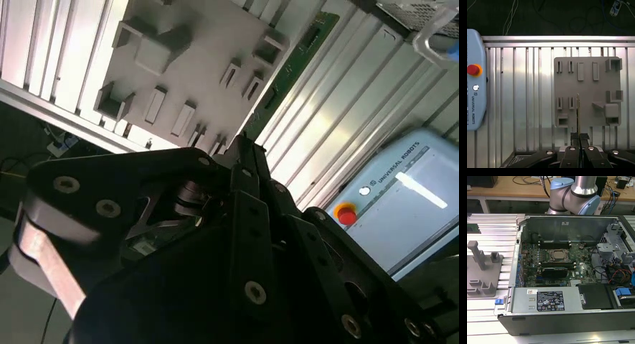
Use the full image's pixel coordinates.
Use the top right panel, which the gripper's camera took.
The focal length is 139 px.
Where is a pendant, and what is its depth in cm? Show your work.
Pixel: (469, 80)
Edges: (472, 29), (472, 130)
Size in pixels = 130 - 29 = 101 px
Physical size ~ 29.3 cm
Distance = focal length * physical size / size in pixels = 139 * 29.3 / 101 = 40.3 cm
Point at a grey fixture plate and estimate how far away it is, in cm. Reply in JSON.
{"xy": [586, 91], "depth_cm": 43.2}
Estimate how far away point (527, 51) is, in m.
0.442
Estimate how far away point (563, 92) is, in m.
0.430
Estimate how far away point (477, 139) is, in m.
0.424
